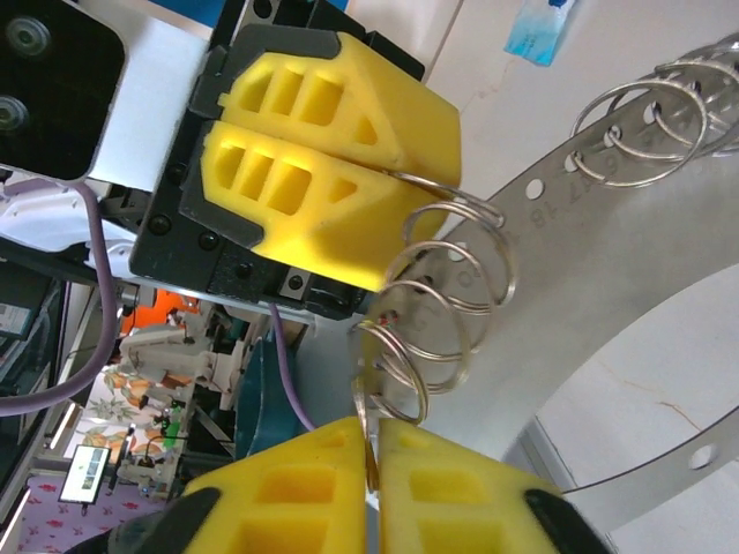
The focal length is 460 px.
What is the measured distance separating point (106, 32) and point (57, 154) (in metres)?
0.039

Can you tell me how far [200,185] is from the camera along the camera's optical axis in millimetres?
119

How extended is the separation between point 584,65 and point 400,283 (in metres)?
0.297

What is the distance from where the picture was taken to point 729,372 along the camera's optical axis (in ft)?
0.597

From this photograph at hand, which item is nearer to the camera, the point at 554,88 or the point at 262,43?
the point at 262,43

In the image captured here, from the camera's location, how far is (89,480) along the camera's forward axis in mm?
2619

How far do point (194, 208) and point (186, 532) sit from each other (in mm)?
84

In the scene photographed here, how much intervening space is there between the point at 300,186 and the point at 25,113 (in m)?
0.074

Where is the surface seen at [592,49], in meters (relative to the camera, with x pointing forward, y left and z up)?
(0.310, -0.156, 0.158)

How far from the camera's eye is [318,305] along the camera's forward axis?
0.592 feet

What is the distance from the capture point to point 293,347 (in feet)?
2.801

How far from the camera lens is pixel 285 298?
0.172 m

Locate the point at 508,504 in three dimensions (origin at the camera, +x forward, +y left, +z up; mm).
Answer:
(60, -19, -31)

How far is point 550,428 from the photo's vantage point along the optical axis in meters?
0.258

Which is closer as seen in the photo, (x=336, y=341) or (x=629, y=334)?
(x=629, y=334)

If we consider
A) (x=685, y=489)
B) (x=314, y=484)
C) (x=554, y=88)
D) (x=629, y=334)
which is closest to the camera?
(x=314, y=484)

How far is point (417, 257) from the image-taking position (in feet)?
0.331

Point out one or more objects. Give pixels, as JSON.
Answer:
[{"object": "keyring", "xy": [703, 113]}]
